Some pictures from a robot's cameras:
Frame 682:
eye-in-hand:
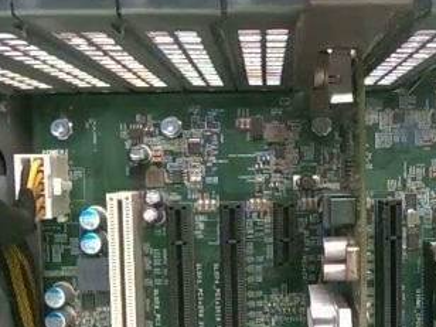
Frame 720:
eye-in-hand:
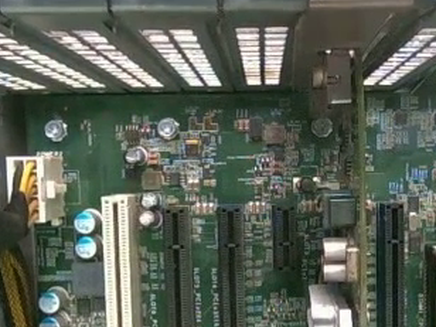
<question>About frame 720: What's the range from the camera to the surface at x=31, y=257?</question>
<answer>I'd estimate 22 centimetres.</answer>
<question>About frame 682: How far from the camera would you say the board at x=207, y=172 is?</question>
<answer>Depth: 22 centimetres.</answer>
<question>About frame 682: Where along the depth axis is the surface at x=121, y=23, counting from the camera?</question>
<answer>It's roughly 12 centimetres from the lens.</answer>
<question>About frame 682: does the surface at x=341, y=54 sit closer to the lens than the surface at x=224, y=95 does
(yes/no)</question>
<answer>yes</answer>
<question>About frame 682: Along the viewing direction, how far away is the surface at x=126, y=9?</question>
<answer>Its depth is about 12 centimetres.</answer>
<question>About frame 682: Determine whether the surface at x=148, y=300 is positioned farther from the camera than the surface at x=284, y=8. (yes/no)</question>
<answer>yes</answer>
